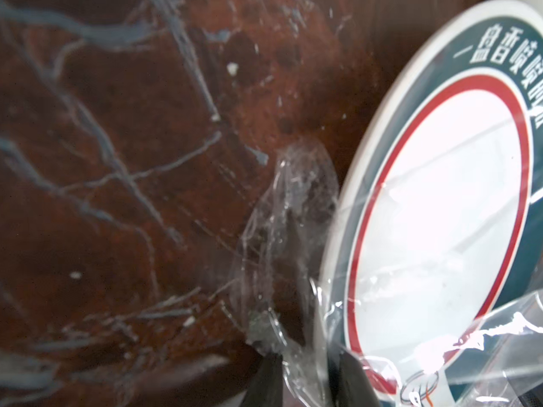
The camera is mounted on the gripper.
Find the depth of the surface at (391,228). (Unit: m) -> The distance from the camera to the surface at (391,228) is 0.105 m.
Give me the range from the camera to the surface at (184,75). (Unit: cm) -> Measured from the camera, the surface at (184,75) is 6.6 cm away.
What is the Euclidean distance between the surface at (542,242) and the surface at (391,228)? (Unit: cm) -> Straight-line distance, the surface at (542,242) to the surface at (391,228): 14.7 cm.
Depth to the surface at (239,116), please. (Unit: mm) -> The surface at (239,116) sits 74 mm from the camera.
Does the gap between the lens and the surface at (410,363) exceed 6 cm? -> Yes.
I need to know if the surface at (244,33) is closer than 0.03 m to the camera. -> No.
